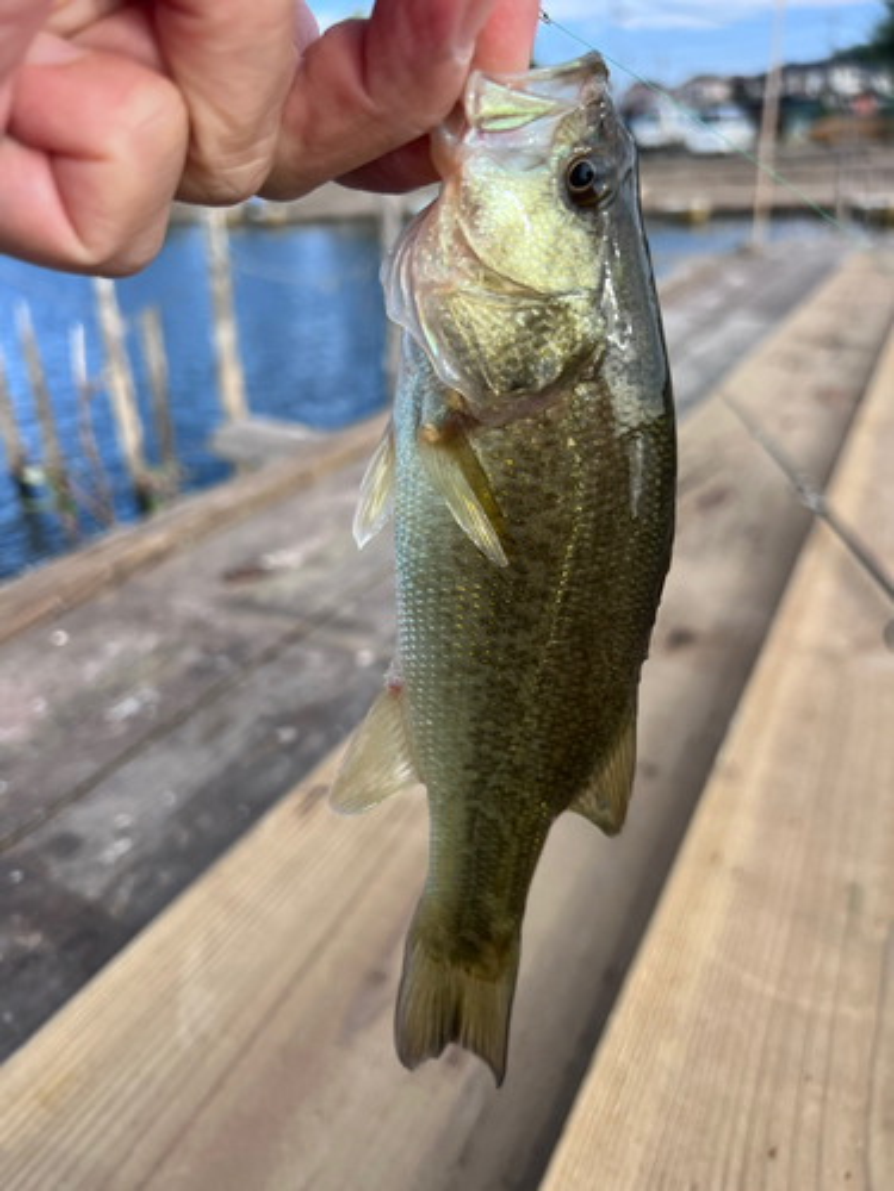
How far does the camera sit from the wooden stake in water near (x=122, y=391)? About 371.6 centimeters from the camera.
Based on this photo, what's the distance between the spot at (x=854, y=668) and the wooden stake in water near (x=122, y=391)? The distance is about 332.4 centimeters.
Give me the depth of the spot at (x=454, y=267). It's 47.3 centimeters away.
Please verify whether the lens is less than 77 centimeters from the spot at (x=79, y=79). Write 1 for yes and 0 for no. 1
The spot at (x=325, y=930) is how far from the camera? Close to 57.8 centimeters.
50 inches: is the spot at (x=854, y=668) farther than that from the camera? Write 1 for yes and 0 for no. 0
